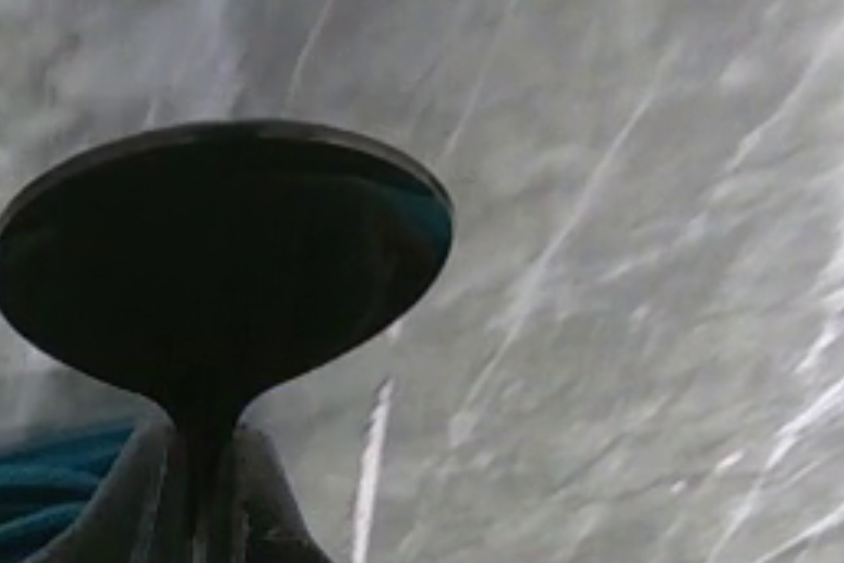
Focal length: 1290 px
The real-world width of the spoon @ <224, 256> is close to 37 millimeters.
The depth of the spoon @ <224, 256> is 117 millimeters.
